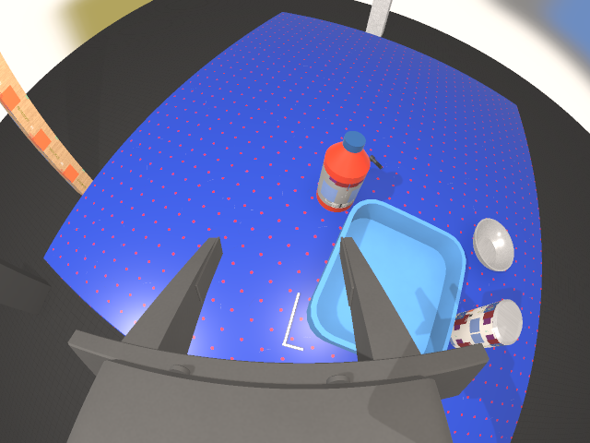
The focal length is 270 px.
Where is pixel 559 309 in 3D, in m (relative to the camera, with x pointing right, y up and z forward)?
(1.995, -0.667, 1.243)

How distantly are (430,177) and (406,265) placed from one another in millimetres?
214

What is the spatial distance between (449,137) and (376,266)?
417 mm

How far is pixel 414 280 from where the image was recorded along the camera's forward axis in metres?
0.41

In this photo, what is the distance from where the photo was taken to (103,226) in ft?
1.39

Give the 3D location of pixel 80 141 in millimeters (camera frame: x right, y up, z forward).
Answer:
(-1762, 654, 1644)

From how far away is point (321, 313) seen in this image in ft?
1.26

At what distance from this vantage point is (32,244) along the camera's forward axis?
124.4cm

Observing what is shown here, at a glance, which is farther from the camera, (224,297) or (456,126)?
(456,126)

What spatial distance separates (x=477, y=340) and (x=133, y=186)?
0.65 metres

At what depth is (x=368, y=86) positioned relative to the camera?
639mm

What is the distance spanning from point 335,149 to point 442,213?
271 mm

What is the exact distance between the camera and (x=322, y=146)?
52.8cm

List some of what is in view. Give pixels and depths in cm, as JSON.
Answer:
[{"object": "bolt", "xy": [375, 161], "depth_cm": 50.8}, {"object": "bottle", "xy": [343, 173], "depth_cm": 36.8}, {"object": "hex key", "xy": [289, 325], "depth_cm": 37.2}, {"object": "bowl", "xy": [493, 245], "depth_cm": 44.9}, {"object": "can", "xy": [488, 325], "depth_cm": 27.9}, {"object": "bin", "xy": [403, 269], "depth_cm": 42.0}]

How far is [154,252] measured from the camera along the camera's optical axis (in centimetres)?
41.0

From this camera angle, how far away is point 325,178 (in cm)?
40.2

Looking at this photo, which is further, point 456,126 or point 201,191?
point 456,126

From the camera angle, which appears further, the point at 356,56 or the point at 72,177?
the point at 72,177
